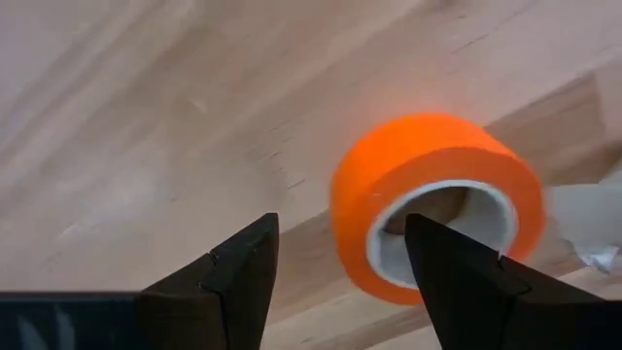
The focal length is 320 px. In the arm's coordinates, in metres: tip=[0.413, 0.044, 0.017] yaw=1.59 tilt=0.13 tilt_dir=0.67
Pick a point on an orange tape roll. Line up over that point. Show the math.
Orange tape roll: pixel (429, 154)
Spot straight below the gripper: (342, 232)
Offset right in the picture ≈ 0.018 m
Offset up in the picture ≈ 0.036 m
Picture right, in the arm's axes = (cos(yaw), sin(yaw)) = (cos(1.59), sin(1.59)) = (-0.019, 1.000)
Picture up, in the arm's axes = (-sin(yaw), cos(yaw)) = (-1.000, -0.019)
Move = offset right · picture right + offset up · picture up = 0.018 · (-0.019, 1.000) + 0.036 · (-1.000, -0.019) = (-0.036, 0.017) m
Goal = tip + move = (0.413, 0.044) + (-0.036, 0.017) = (0.377, 0.061) m
Length of the move = √((-0.036)² + 0.017²) = 0.040 m
Already lined up (within 0.02 m)? 0.040 ≥ 0.02, so no
